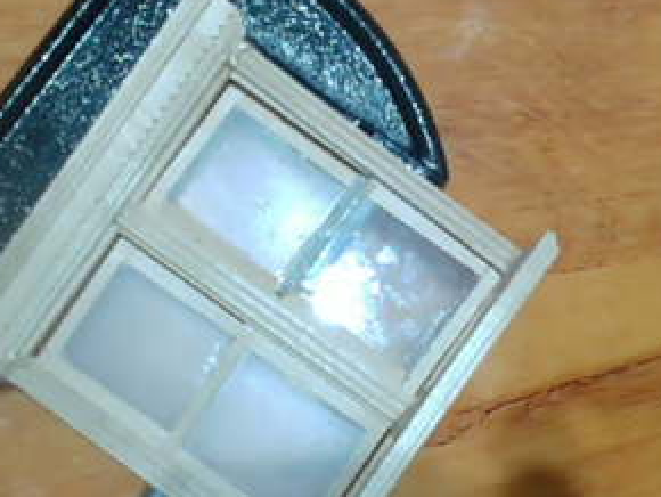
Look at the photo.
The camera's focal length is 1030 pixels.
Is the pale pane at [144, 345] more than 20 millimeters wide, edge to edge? yep
